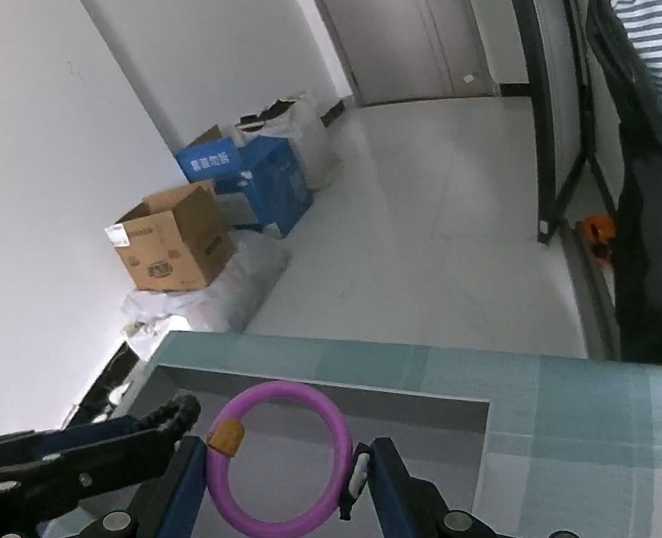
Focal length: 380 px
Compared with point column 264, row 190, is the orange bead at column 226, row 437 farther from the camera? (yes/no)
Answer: No
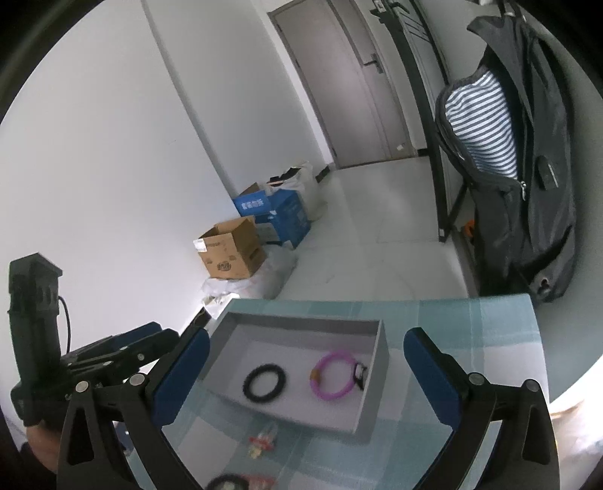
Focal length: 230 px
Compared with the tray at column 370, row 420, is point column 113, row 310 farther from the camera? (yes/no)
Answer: Yes
